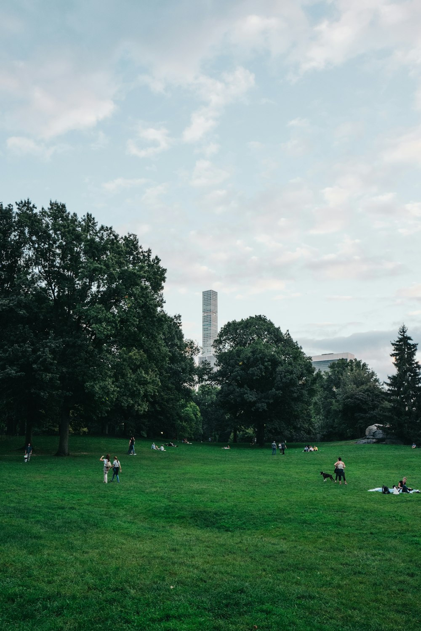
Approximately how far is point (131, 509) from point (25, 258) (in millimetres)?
28801

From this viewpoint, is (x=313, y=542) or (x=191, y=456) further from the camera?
(x=191, y=456)

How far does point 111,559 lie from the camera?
40.5ft

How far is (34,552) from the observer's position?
12578 mm

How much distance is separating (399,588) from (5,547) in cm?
1085

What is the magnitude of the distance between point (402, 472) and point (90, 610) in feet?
93.3

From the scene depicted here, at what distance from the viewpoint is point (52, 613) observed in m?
9.00

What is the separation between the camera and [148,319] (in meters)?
42.6

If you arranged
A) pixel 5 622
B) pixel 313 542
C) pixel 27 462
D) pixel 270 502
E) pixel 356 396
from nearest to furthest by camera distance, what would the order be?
pixel 5 622, pixel 313 542, pixel 270 502, pixel 27 462, pixel 356 396

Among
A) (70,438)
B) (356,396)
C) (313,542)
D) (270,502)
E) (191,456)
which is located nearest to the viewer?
(313,542)

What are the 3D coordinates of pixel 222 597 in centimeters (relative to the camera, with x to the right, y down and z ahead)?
(28, 648, 1001)

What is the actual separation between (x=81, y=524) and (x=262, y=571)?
24.4ft

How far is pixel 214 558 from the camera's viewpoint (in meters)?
12.8

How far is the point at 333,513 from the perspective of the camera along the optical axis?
59.7 feet

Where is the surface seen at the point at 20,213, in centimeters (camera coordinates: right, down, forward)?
(-1709, -914, 3928)

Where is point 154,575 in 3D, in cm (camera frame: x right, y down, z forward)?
(-145, 670, 1126)

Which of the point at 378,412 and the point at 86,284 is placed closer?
the point at 86,284

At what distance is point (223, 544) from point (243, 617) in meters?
5.38

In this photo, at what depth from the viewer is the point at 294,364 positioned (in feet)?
219

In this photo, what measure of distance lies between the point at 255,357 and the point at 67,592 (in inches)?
2290

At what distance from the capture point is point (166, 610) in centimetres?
928

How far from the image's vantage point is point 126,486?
81.5ft

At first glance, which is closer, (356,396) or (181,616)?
(181,616)
